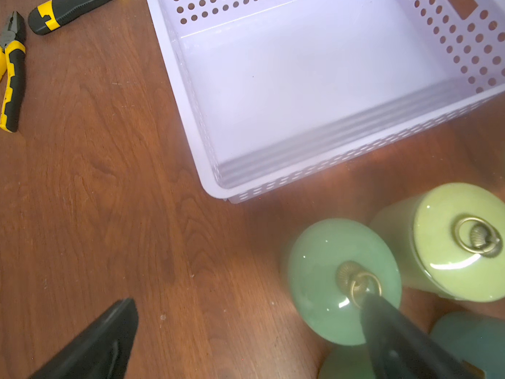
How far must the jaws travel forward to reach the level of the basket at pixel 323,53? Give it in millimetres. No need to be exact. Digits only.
294

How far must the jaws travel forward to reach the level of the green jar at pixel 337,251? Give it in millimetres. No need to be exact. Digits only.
65

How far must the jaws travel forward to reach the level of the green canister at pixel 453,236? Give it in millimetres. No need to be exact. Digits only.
69

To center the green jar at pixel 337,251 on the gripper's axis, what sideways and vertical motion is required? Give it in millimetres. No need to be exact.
right: 60, then down: 38

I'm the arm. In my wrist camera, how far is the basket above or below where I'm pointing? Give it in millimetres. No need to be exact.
up: 68

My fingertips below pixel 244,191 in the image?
yes

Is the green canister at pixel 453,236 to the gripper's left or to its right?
right

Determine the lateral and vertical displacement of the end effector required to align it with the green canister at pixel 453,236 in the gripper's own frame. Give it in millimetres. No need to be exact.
right: 142, then down: 29

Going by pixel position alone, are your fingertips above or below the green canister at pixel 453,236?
below

